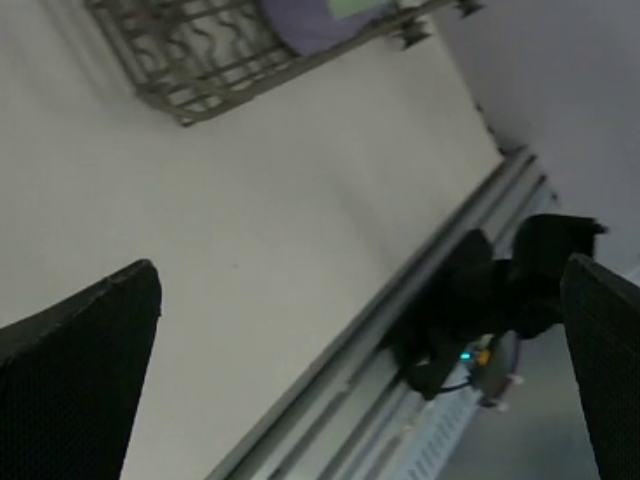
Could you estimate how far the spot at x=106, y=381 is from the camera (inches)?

Around 4.9 in

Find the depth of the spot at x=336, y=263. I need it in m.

Around 0.546 m

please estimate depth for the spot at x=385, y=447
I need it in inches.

Around 20.9 in

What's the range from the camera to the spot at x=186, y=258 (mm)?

Around 450 mm

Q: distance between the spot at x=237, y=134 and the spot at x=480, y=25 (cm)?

Around 42.3 cm

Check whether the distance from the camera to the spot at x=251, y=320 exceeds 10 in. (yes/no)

Yes

